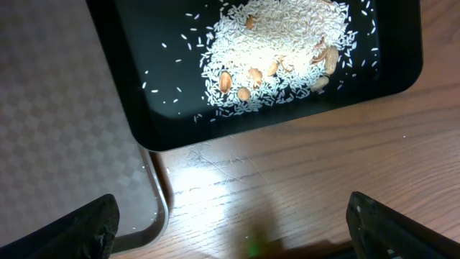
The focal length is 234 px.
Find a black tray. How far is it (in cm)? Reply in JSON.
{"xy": [166, 116], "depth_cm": 24.9}
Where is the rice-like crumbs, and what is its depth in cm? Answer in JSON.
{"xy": [273, 50], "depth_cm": 23.6}
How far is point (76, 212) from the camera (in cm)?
7.9
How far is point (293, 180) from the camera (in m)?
0.274
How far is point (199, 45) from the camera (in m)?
0.234
